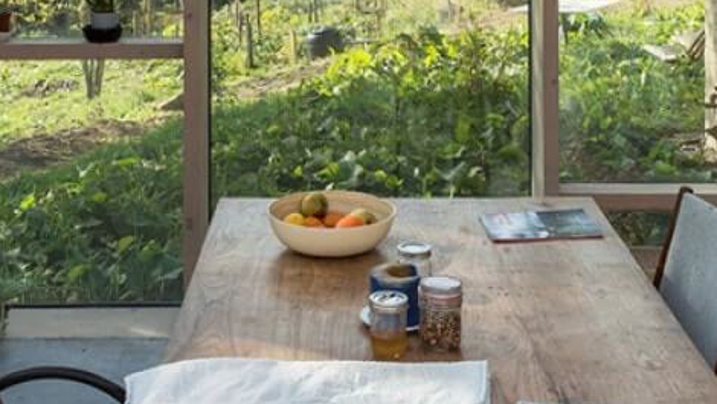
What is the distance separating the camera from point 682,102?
4998 mm

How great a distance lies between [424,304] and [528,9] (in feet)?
9.05

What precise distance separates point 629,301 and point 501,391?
0.60 metres

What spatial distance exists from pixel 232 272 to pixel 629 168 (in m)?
2.48

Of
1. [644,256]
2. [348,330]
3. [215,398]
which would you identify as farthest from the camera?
[644,256]

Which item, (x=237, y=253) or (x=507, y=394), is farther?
(x=237, y=253)

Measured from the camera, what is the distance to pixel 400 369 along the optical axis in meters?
2.20

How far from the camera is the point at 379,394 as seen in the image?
208 cm

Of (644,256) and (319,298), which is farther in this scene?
(644,256)

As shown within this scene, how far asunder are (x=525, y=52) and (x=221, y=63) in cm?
110

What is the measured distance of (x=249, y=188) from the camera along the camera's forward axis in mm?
4976

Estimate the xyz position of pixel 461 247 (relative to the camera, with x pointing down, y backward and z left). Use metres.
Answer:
(0.10, -3.09, -0.23)

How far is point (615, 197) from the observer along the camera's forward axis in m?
4.84

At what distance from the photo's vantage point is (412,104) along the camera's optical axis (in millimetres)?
4984

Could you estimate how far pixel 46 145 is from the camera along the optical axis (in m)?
4.95

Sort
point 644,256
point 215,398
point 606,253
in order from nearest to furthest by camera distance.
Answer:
point 215,398 → point 606,253 → point 644,256

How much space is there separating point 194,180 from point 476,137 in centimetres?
104

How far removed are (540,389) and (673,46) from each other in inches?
122

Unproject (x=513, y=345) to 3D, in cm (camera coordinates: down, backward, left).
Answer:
(25, -236, -27)

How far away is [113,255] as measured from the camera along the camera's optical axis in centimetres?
498

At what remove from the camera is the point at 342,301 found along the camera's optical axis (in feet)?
8.67

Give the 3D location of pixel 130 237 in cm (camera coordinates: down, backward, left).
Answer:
(13, -498, 83)

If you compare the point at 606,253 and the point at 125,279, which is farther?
the point at 125,279
